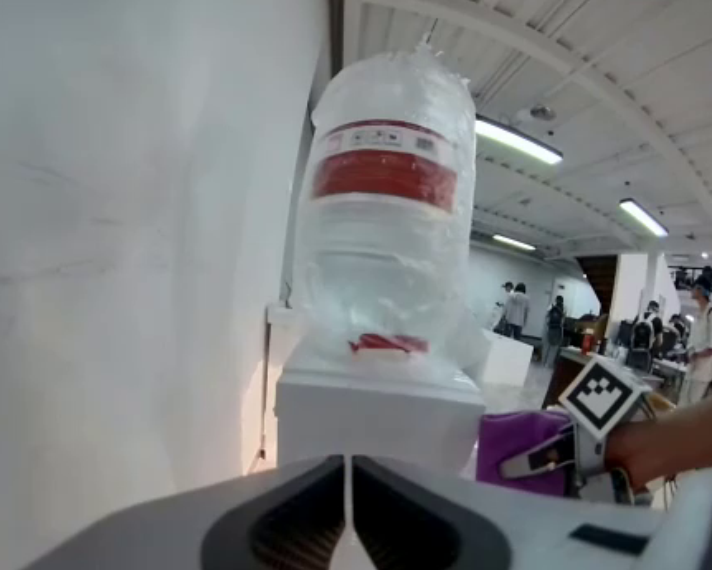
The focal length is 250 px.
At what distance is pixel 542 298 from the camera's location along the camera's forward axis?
542.6cm

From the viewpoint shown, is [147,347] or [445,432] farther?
[147,347]

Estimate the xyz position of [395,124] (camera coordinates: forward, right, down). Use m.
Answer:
(0.286, 0.048, -0.196)

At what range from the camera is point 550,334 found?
13.877 ft

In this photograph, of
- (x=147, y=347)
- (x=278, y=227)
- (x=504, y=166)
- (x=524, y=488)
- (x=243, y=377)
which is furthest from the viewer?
(x=504, y=166)

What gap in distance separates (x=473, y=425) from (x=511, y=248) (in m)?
6.19

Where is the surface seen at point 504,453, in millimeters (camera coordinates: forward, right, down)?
(241, 193, 204)

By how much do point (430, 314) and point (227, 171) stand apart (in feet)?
1.88

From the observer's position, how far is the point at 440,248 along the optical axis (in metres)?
0.30

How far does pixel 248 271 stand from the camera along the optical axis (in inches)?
31.06

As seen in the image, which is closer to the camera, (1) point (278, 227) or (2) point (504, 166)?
(1) point (278, 227)

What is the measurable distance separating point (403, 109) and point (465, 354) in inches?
13.22

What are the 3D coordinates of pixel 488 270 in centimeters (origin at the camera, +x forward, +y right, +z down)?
(530.0, 295.2, -41.0)

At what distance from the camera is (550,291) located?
5.45 metres

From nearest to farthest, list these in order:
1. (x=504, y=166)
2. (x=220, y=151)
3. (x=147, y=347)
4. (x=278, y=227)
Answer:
1. (x=147, y=347)
2. (x=220, y=151)
3. (x=278, y=227)
4. (x=504, y=166)

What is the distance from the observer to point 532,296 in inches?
212.66

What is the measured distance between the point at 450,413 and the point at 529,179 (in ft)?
12.91

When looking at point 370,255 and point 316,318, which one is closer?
point 370,255

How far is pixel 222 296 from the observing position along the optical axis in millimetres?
609

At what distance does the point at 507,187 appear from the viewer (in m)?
3.44

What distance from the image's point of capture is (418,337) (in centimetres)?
31.5

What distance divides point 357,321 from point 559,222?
17.910 feet

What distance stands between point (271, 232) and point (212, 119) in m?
0.57
